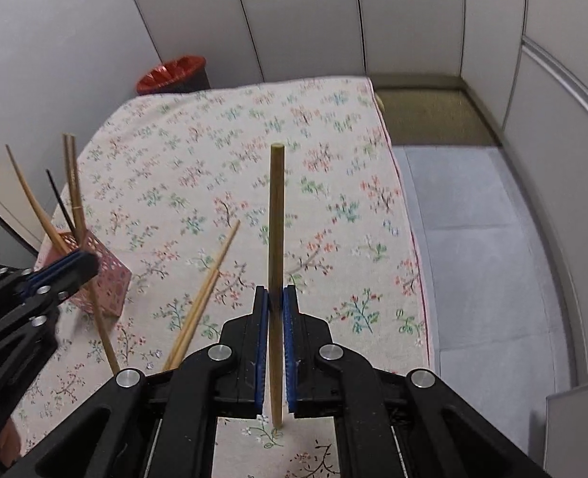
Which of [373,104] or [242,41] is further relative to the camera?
[242,41]

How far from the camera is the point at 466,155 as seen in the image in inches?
30.19

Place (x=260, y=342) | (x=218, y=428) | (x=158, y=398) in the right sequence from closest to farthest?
1. (x=158, y=398)
2. (x=260, y=342)
3. (x=218, y=428)

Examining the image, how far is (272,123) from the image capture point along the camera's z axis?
1.527ft

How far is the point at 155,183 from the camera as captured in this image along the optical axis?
0.44 meters

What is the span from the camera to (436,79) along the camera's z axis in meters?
0.94

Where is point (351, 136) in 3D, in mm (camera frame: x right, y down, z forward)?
(87, -151, 414)

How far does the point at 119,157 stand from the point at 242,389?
1.934 feet

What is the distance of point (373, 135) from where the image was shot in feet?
1.34

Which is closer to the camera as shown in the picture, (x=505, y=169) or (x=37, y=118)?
(x=37, y=118)

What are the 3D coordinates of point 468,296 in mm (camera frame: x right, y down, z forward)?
(380, 129, 550)

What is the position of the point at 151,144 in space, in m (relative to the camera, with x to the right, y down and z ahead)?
(-0.277, -0.182, 0.505)

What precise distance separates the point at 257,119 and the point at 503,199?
680mm

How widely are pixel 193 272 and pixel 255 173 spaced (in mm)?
166

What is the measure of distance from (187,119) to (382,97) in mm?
784

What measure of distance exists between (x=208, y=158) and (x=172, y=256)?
179 millimetres

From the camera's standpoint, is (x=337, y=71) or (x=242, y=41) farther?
(x=337, y=71)

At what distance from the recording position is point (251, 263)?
0.33 m

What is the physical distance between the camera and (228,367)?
75mm

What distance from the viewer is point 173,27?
81.8cm

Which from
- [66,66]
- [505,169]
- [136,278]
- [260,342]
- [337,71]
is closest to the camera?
[260,342]

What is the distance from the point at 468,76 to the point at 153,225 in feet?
3.67

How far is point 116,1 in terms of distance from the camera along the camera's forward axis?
2.014ft
